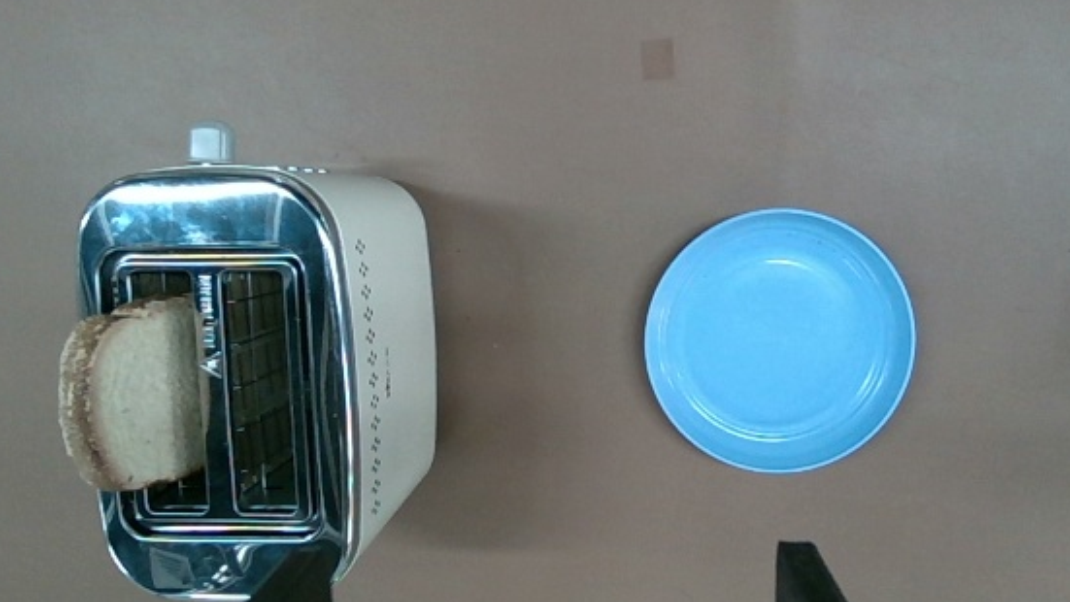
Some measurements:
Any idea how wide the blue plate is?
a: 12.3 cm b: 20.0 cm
b
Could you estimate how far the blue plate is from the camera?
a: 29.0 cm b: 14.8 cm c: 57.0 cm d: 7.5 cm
c
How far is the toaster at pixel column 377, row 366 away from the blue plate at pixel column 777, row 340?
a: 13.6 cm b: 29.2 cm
b
